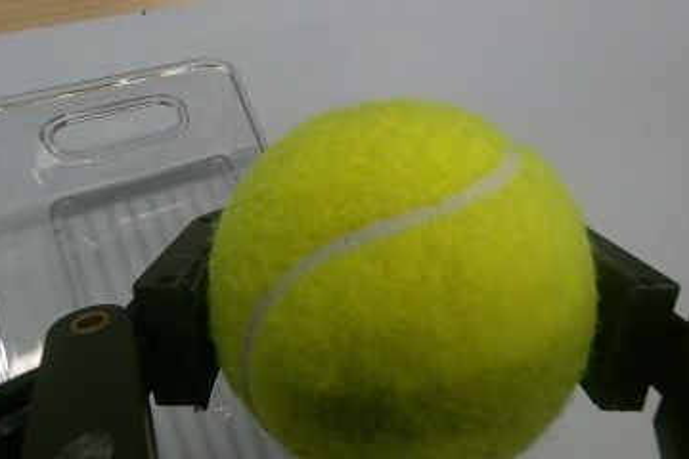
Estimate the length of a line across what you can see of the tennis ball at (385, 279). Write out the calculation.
Real size ≈ 6.4 cm
Edges: (209, 279), (596, 279)
Size in the image = 596 - 209 = 387 px
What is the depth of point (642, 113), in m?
0.309
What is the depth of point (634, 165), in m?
0.291
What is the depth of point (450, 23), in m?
0.301
